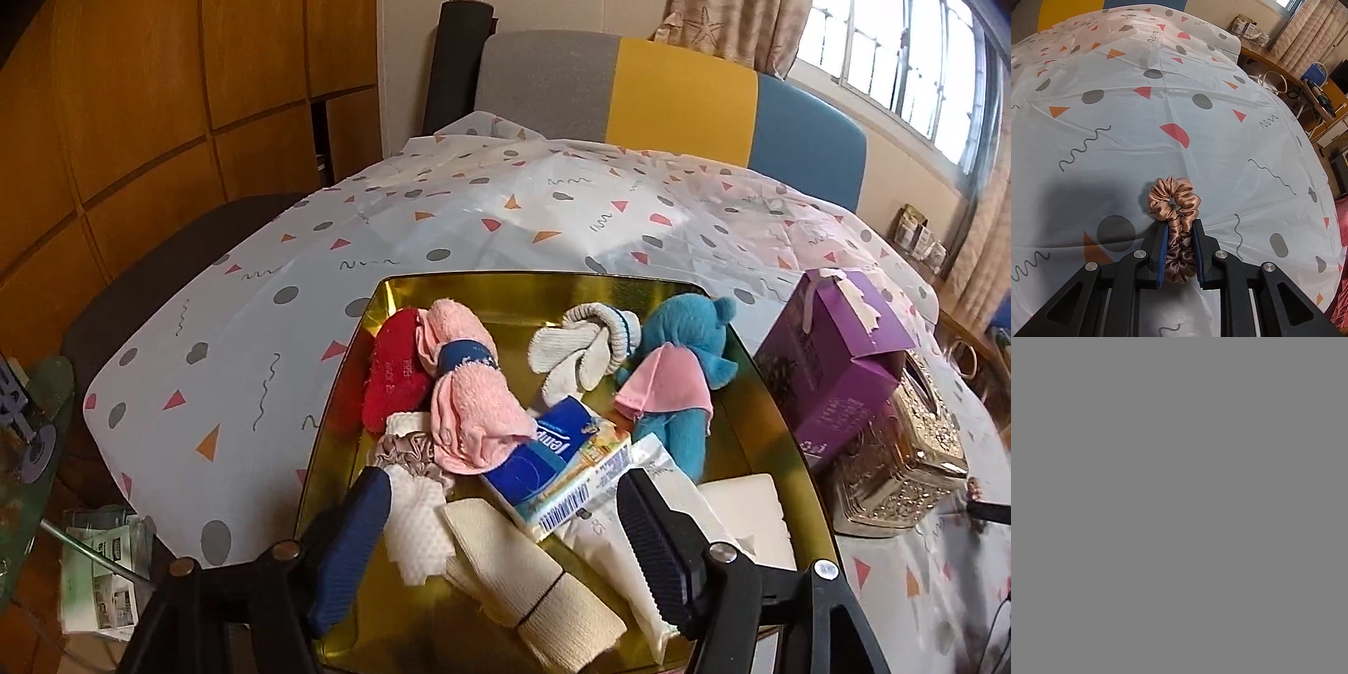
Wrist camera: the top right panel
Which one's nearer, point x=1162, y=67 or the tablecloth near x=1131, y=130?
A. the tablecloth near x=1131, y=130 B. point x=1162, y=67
A
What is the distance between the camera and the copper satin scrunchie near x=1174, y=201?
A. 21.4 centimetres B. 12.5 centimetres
B
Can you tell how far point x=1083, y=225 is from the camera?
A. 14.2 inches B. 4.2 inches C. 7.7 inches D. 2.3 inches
B
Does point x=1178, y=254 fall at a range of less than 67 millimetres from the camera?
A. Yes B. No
B
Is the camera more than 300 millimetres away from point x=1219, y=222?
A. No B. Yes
A
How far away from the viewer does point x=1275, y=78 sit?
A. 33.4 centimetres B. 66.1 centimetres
B
